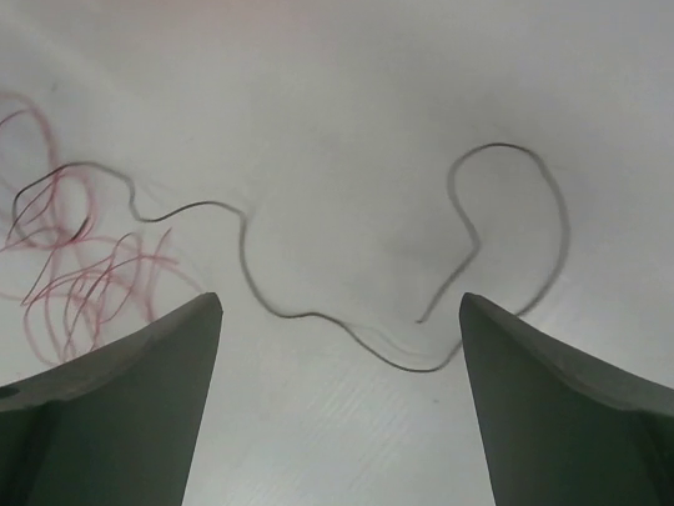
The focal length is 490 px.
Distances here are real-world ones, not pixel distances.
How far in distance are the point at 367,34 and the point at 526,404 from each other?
0.290 metres

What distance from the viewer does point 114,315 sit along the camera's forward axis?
388 mm

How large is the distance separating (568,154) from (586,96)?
3.6cm

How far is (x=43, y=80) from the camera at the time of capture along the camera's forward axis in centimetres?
39.6

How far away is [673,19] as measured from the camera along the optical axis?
280 mm

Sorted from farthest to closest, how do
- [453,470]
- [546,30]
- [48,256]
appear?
1. [48,256]
2. [453,470]
3. [546,30]

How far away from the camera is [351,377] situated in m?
0.341

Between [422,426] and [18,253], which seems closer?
[422,426]

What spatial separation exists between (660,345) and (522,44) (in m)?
0.203

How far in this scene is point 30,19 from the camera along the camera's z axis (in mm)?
396

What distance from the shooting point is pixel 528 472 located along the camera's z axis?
9.7 centimetres

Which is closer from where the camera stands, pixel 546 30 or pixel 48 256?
pixel 546 30

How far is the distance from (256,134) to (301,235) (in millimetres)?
80

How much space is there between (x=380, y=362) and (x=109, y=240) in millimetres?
233

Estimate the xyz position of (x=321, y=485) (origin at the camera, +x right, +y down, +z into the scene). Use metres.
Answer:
(-0.011, 0.168, 0.350)

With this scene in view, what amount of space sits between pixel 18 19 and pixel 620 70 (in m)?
0.453

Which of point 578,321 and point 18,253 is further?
point 18,253

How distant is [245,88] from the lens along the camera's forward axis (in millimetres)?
351

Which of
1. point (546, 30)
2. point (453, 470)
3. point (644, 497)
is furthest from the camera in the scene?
point (453, 470)

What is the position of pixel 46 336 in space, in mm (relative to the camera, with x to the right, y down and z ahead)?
(-242, 70, 406)

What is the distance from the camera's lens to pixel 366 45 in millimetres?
327

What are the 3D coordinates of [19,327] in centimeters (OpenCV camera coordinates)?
(-26.9, 6.3, 41.3)

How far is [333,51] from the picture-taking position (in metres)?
0.333
